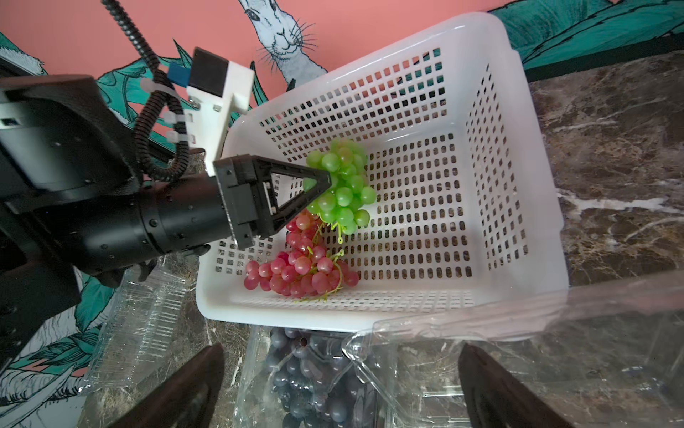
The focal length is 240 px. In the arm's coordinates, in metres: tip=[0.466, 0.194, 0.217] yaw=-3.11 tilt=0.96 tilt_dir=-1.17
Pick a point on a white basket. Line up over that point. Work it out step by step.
White basket: pixel (459, 241)
Where the gripper would land: (424, 342)
Gap right in the image ≈ 0.051 m
Gap up in the image ≈ 0.094 m
Image right, in the arm's axes = (cos(yaw), sin(yaw)) = (cos(-3.11), sin(-3.11)) = (-1.000, -0.032)
Image up, in the arm's axes = (-sin(yaw), cos(yaw)) = (0.032, -1.000)
Move = gap right × image right + gap up × image up = 0.051 × (-1.000, -0.032) + 0.094 × (0.032, -1.000) = (-0.048, -0.096) m
New position = tip + move = (0.466, 0.194) + (-0.048, -0.096) = (0.418, 0.098) m
Length of the move = √((-0.048)² + (-0.096)²) = 0.107 m
Lined up before moving (within 0.02 m)? 0.107 ≥ 0.02, so no
